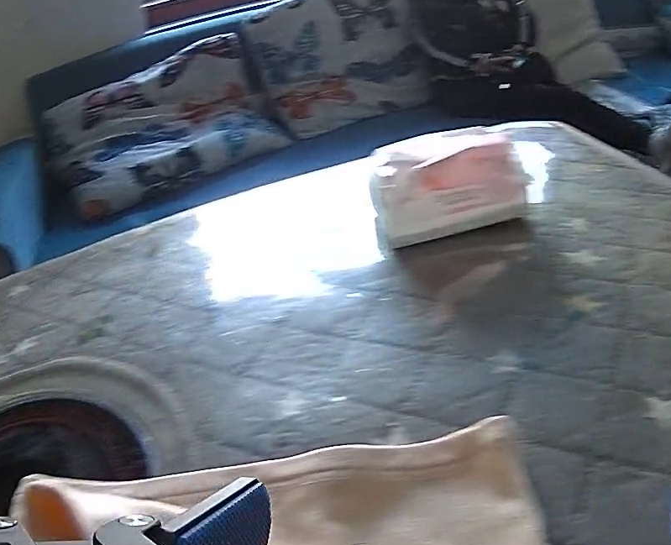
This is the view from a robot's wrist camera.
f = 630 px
need distance the grey starred table cover near column 553, row 315 to the spot at pixel column 511, row 1
~66.1in

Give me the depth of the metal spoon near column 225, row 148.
The camera can't see the metal spoon from here.

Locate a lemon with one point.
No lemon in view, so I can't say.

